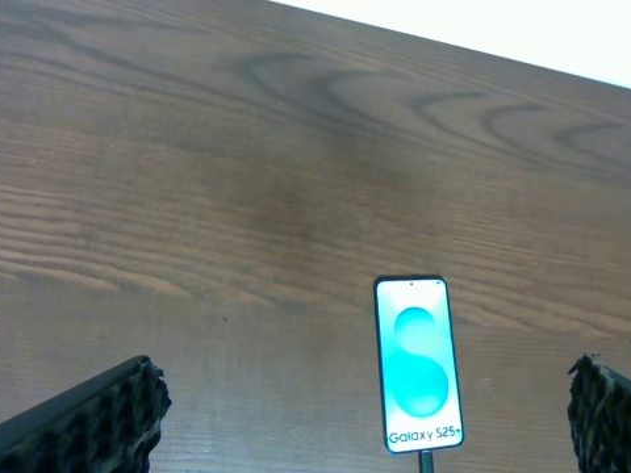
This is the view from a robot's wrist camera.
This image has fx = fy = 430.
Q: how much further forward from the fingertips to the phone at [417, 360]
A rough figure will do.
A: 25 centimetres.
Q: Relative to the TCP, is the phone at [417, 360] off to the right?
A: Yes.
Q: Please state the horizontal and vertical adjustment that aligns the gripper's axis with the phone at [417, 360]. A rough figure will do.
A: 4 centimetres to the right and 22 centimetres down.
